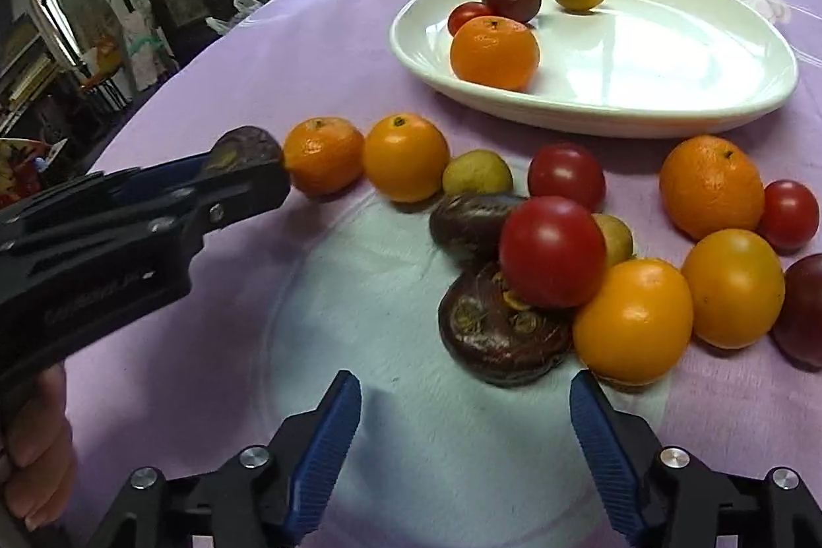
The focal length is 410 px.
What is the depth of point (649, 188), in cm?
16.1
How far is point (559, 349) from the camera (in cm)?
11.6
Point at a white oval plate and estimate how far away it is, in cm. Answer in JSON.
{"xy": [671, 58], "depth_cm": 20.6}
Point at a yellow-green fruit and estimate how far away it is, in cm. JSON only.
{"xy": [481, 171], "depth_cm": 15.5}
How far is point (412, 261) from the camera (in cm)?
16.2
